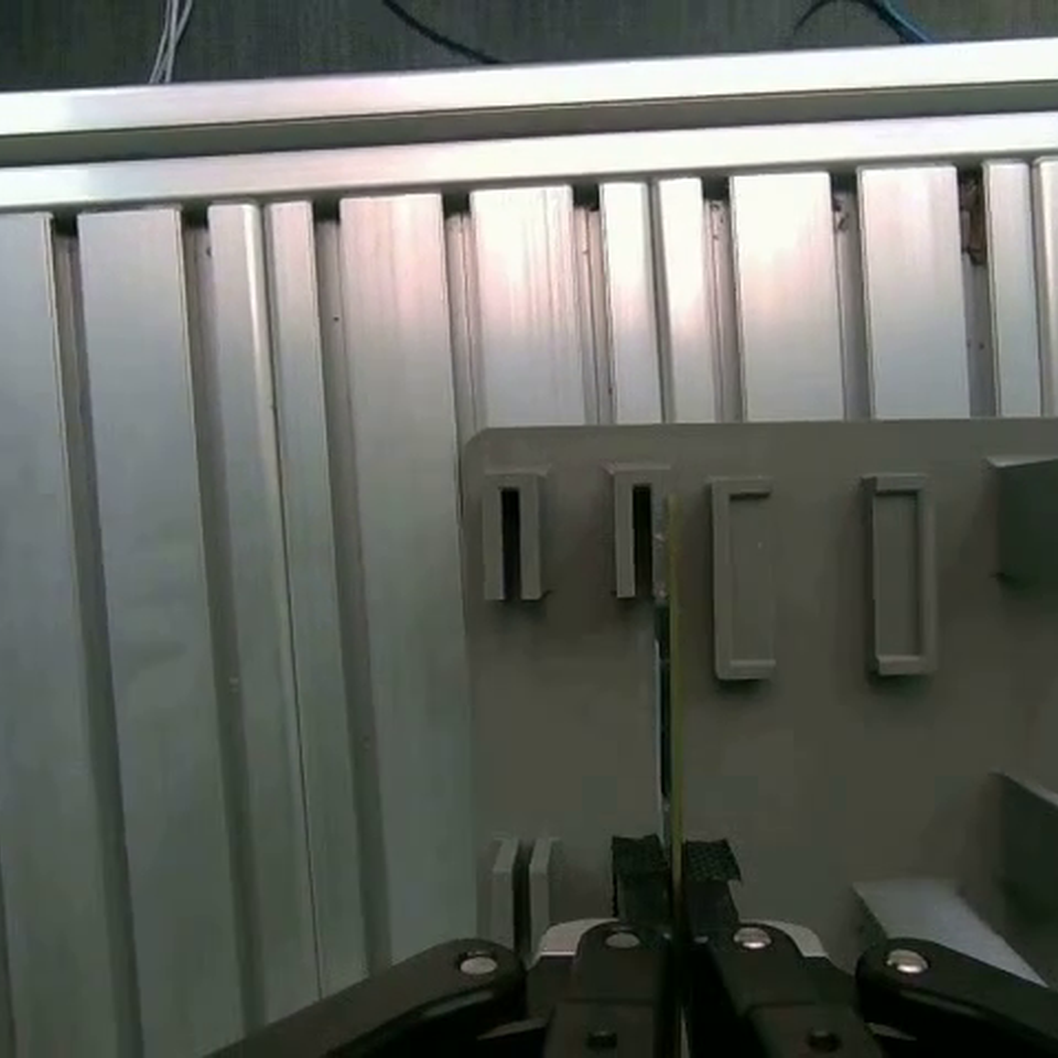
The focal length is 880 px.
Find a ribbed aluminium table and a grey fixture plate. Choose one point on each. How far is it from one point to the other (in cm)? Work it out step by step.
Ribbed aluminium table: at (177, 574), depth ~ 26.6 cm
Grey fixture plate: at (796, 748), depth ~ 26.3 cm
Offset across the image ~ 19.6 cm
Depth offset = 26.6 - 26.3 = 0.3 cm
Total distance = sqrt(offset across the image**2 + depth offset**2) = sqrt(19.6**2 + 0.3**2) = 19.6 cm
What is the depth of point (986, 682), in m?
0.264
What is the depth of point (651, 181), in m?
0.268
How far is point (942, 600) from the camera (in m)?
0.262
